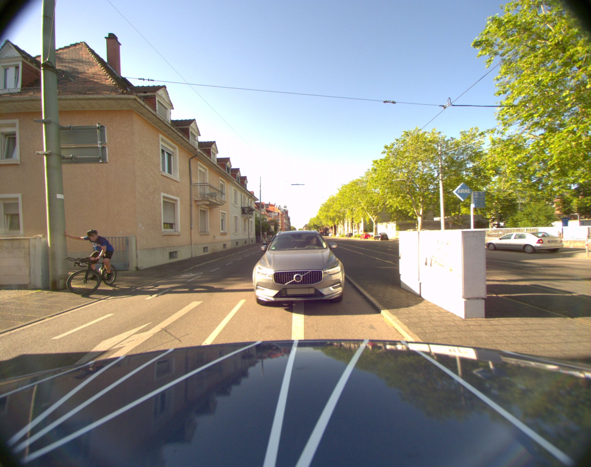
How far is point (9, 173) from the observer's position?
30.2 feet

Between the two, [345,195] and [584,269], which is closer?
[584,269]

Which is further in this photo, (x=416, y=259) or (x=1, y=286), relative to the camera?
(x=1, y=286)

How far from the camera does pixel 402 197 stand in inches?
1253

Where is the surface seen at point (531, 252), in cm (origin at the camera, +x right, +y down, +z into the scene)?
(1545, 108, 1364)

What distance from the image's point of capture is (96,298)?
5888 mm

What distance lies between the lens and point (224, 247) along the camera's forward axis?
2075 centimetres

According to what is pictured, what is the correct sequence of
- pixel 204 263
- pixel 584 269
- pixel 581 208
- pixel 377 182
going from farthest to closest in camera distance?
pixel 581 208 → pixel 377 182 → pixel 204 263 → pixel 584 269

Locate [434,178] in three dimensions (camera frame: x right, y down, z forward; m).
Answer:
(20.68, -8.54, 31.03)

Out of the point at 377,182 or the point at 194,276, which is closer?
the point at 194,276

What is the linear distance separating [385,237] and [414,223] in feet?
31.5

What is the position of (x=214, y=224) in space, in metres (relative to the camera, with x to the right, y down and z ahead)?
(-7.11, -1.02, 17.92)

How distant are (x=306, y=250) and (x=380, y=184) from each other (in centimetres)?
2606

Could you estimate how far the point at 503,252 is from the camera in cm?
1509

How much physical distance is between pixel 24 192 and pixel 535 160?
26994 millimetres

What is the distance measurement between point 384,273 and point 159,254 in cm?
1079

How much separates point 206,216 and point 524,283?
17686mm

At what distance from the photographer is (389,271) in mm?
7966

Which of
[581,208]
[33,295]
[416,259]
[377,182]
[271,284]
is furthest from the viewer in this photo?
[581,208]

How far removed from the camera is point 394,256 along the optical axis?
12.5 meters

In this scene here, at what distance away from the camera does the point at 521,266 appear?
331 inches

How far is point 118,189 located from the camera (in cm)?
921

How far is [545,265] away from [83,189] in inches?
786
